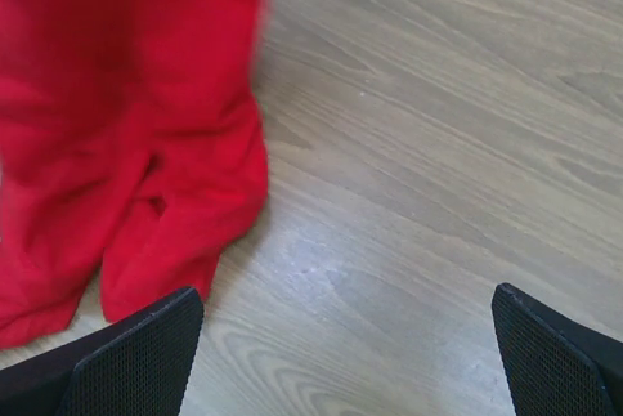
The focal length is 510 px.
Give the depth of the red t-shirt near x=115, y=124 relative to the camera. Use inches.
12.4 inches
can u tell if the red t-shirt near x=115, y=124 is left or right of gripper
left
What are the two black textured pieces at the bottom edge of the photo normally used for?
Gripping and holding objects
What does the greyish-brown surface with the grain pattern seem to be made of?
Wood or wood-look laminate
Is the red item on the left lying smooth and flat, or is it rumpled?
It is rumpled, with loose folds and creases.
